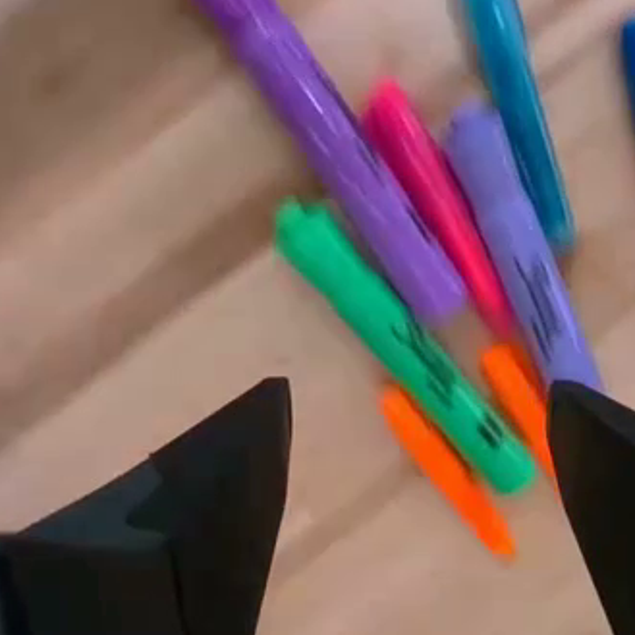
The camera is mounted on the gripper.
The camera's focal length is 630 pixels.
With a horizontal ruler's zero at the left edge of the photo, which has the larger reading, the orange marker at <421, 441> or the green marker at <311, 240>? the orange marker
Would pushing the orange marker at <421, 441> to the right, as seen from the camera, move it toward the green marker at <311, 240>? no
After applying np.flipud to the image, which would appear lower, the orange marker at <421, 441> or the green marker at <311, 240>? the green marker
